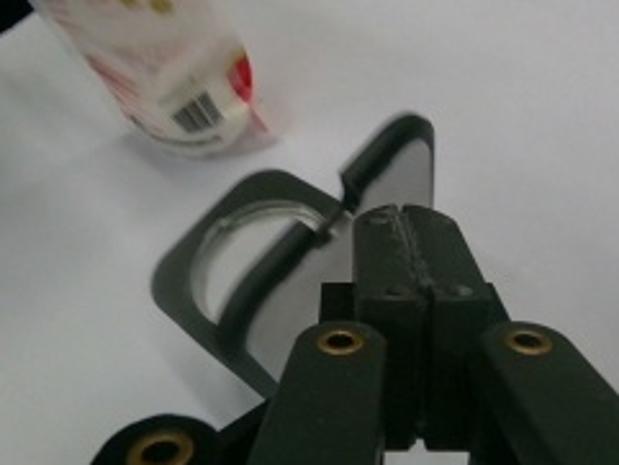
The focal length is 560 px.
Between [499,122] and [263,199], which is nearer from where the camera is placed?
[263,199]

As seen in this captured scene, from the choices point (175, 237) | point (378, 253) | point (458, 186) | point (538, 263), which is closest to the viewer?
point (378, 253)

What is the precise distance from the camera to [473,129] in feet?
1.030

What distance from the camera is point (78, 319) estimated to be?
0.327 metres

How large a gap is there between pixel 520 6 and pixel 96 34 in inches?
10.34

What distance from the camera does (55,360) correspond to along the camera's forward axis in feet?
1.038

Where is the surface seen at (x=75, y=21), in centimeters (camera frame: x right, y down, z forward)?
(-12.0, -10.9, 29.7)

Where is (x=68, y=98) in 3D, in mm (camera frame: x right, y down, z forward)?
(-187, -104, 448)

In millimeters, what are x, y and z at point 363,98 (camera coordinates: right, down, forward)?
(35, -86, 355)

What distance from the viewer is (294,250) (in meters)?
0.175

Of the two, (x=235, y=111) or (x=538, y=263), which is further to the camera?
(x=235, y=111)

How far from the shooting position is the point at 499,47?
0.343 metres

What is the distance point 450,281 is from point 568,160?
9.18 inches

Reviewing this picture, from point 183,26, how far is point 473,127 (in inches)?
6.57

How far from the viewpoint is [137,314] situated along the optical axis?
1.036ft

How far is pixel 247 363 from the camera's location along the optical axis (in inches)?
7.24

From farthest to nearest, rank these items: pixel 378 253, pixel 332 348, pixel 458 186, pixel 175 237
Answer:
1. pixel 175 237
2. pixel 458 186
3. pixel 378 253
4. pixel 332 348

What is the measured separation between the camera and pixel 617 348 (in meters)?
0.225

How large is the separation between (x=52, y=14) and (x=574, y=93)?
28.8 cm

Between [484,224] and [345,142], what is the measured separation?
104 mm

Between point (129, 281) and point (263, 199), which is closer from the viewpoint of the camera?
point (263, 199)

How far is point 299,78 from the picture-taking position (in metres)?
0.386
